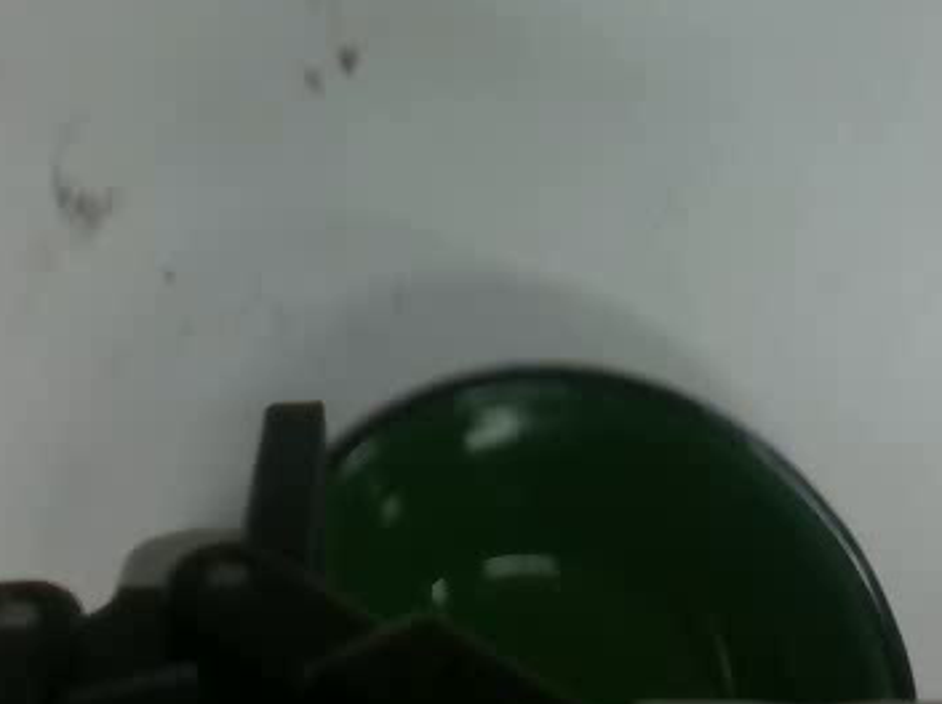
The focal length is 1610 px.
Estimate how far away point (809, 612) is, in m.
0.373
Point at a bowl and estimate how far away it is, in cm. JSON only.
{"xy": [599, 529], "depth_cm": 38.7}
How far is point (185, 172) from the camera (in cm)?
43.1
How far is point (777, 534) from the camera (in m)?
0.376
